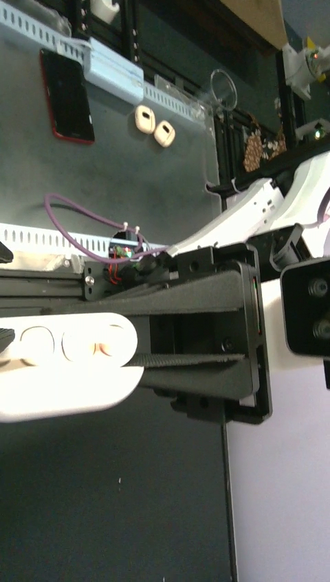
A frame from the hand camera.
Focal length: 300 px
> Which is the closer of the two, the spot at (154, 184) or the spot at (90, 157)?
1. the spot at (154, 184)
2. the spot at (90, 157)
2
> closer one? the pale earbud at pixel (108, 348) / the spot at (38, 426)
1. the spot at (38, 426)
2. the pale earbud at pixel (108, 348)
2
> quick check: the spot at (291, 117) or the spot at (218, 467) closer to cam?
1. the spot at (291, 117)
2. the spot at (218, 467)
2
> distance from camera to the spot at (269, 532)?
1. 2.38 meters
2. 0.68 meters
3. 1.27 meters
2
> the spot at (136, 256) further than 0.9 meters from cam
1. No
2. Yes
1
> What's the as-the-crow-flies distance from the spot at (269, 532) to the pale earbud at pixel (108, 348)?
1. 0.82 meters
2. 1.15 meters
1
